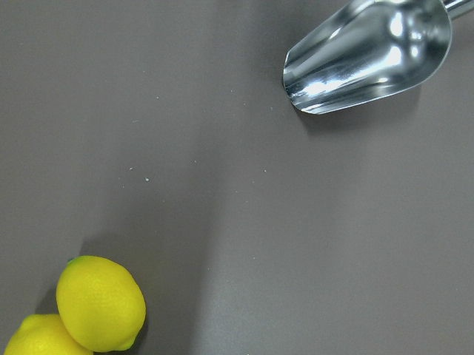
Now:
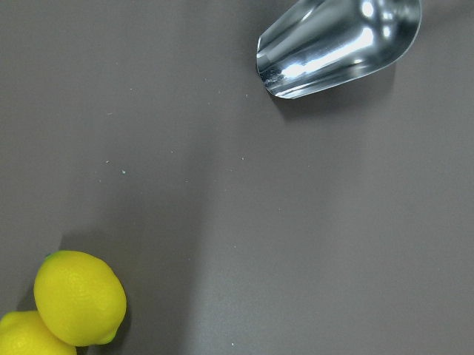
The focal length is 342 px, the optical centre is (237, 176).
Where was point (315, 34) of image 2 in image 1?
[342, 51]
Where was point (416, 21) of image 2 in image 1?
[446, 41]
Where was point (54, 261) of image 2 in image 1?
[77, 266]
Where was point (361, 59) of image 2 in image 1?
[387, 78]
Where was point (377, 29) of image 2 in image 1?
[405, 49]
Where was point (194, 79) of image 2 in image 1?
[220, 90]
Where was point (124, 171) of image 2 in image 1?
[147, 179]
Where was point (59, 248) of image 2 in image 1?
[80, 252]
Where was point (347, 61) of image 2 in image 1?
[373, 80]
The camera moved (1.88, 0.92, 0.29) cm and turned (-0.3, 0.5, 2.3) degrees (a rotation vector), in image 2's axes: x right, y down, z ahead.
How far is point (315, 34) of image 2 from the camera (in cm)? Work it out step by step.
In image 1: (342, 51)
Lens distortion: small
With the camera's turn undone = (342, 51) rotated by (0.3, -0.5, -2.3) degrees = (334, 45)
Shift in x = 334 - 315 = 19 px
Pixels from centre = 334 - 237 = 97 px
Depth = (focal length * move right - pixels from centre * move ahead) / shift = (342 * 1.88 - 97 * 0.29) / 19 = (642.96 - 28.13) / 19 = 614.83 / 19 = 32.4 cm
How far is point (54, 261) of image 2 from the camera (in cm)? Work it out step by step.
In image 1: (77, 266)
Lens distortion: small
With the camera's turn undone = (77, 266) rotated by (0.3, -0.5, -2.3) degrees = (77, 271)
Shift in x = 77 - 54 = 23 px
Pixels from centre = 77 - 237 = -160 px
Depth = (focal length * move right - pixels from centre * move ahead) / shift = (342 * 1.88 - (-160) * 0.29) / 23 = (642.96 - (-46.4)) / 23 = 689.36 / 23 = 30.0 cm
